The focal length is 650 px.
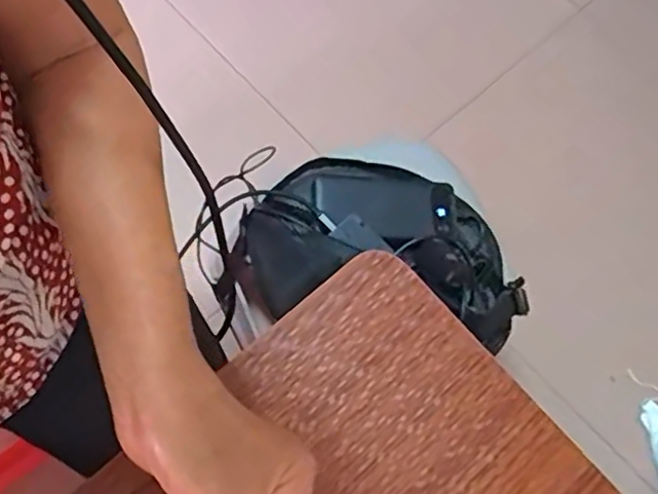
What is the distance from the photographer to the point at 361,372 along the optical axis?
1.514 ft

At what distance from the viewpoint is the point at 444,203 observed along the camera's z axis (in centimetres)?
75.1

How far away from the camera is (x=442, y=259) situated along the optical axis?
693mm

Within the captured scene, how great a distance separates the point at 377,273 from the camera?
487mm

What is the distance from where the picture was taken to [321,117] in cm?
259.6

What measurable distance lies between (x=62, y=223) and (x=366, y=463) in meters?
0.254

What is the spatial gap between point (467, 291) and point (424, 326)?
198mm

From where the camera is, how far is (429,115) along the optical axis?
2.303m

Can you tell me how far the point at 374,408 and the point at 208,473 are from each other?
205 millimetres

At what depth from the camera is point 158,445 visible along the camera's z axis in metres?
0.268

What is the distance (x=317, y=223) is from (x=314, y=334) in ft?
0.794

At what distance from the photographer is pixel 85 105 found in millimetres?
309

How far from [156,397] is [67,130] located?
143 millimetres

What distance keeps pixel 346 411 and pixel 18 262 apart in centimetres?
24.0

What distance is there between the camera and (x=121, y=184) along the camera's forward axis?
0.990 ft

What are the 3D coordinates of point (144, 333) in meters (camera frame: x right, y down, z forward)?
(-0.082, 0.038, 0.277)

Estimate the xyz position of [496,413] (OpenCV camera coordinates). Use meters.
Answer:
(0.110, 0.112, 0.477)

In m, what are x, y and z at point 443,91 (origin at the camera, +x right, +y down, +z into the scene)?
(0.370, -0.524, 2.229)
